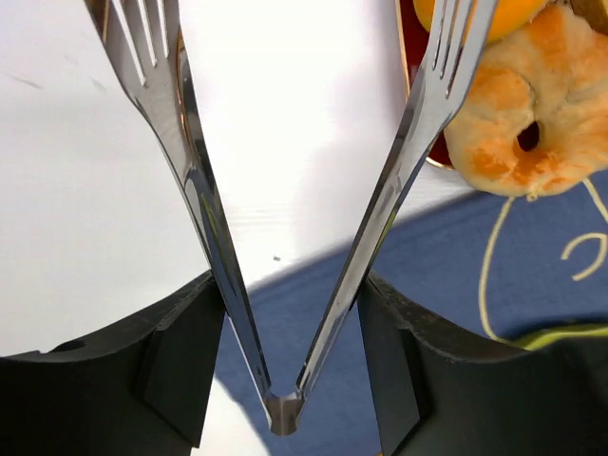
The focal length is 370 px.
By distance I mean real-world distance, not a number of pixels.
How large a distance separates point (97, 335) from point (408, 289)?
0.815 ft

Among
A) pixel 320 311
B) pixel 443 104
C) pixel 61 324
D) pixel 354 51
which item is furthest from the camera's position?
pixel 61 324

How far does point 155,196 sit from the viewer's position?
0.290 m

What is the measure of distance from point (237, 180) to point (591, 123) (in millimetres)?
229

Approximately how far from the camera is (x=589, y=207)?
265mm

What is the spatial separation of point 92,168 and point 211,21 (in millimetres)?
143

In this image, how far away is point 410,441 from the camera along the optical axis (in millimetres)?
79

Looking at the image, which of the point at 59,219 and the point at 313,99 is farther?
the point at 59,219

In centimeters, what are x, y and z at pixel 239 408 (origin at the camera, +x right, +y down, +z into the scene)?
(-6.2, 16.1, 34.1)

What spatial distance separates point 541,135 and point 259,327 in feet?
0.807

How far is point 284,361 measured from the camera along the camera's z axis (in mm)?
316

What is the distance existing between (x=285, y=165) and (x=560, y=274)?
0.739 feet

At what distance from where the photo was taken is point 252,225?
0.956ft

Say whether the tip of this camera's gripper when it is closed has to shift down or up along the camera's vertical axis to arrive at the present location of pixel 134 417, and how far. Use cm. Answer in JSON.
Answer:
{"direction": "down", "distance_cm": 1.9}

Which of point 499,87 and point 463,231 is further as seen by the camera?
point 463,231

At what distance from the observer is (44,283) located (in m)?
0.318

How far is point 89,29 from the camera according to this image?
0.259 m

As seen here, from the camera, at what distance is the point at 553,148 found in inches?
8.97

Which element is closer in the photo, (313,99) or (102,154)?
(313,99)

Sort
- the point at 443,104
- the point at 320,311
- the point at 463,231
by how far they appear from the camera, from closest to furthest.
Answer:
the point at 443,104 < the point at 463,231 < the point at 320,311

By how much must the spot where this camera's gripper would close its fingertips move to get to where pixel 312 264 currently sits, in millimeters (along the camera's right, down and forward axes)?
(10, 8, 144)

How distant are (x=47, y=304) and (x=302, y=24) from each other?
0.313m

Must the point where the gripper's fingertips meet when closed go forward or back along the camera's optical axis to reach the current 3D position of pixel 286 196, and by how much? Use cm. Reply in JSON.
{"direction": "forward", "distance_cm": 13.3}

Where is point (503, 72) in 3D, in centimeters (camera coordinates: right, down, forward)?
(11.0, -9.0, 20.6)

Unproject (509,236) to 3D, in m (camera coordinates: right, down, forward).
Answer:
(0.152, 0.002, 0.276)

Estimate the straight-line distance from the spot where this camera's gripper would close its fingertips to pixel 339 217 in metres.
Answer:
0.142

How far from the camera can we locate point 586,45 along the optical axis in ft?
0.653
